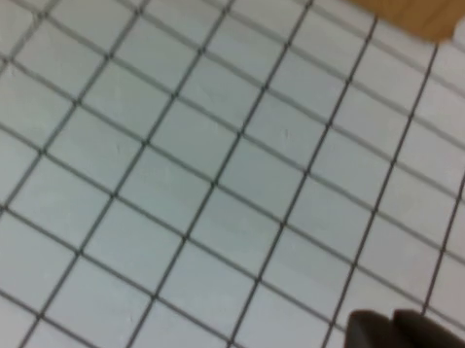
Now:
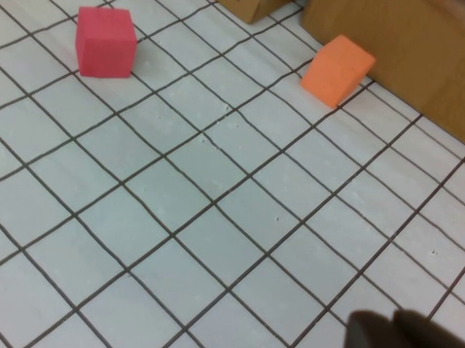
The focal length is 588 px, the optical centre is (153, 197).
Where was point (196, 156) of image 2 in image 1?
[9, 96]
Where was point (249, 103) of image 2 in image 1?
[59, 2]
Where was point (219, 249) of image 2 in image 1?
[60, 207]
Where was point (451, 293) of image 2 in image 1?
[309, 174]
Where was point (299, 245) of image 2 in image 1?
[146, 172]
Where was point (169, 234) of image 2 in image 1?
[0, 208]
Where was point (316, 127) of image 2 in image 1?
[143, 12]
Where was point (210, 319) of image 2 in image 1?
[66, 293]
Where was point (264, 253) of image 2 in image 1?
[110, 195]
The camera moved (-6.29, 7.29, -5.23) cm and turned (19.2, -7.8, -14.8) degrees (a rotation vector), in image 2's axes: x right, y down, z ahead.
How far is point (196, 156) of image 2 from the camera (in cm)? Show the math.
Match in image 1: (9, 96)
Lens distortion: small
With the camera's turn undone = (9, 96) rotated by (-19.2, 7.8, 14.8) degrees = (97, 271)
Shift in y = 271 − 156 = 115 px
Pixels from centre = 271 − 197 = 74 px
Depth = (focal length × move down − pixels from centre × move ahead) ÷ shift = (588 × 7.29 − 74 × (-5.23)) ÷ 115 = (4286.52 − (-387.02)) ÷ 115 = 4673.54 ÷ 115 = 40.6 cm
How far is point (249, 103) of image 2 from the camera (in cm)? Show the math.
Match in image 1: (59, 2)
Lens distortion: small
With the camera's turn undone = (59, 2) rotated by (-19.2, 7.8, 14.8) degrees = (168, 198)
Shift in y = 198 − 103 = 95 px
Pixels from centre = 198 − 197 = 1 px
Depth = (focal length × move down − pixels from centre × move ahead) ÷ shift = (588 × 7.29 − 1 × (-5.23)) ÷ 95 = (4286.52 − (-5.23)) ÷ 95 = 4291.75 ÷ 95 = 45.2 cm
